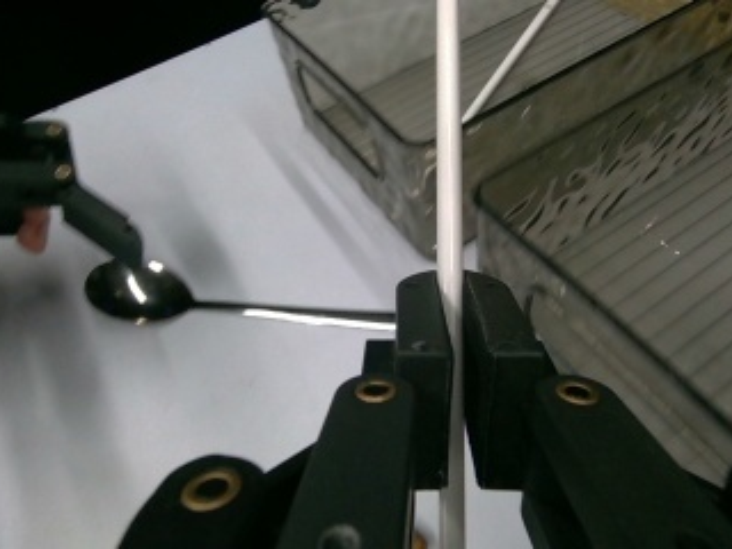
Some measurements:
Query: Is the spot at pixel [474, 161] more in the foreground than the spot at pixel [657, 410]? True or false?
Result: false
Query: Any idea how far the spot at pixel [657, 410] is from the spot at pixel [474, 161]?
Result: 11.3 cm
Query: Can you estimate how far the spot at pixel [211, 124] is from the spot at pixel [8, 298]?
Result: 16.2 cm
